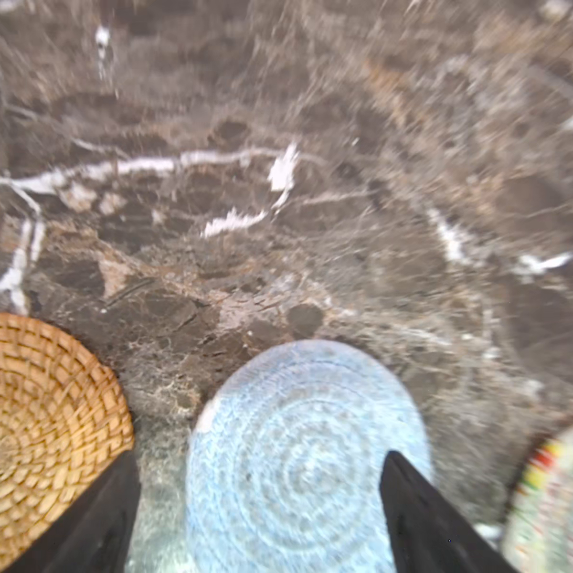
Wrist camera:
how far is the hand from the grey-blue woven round located at x=299, y=428 at the finger tips
Answer in centimetres. Digits only. -> 4
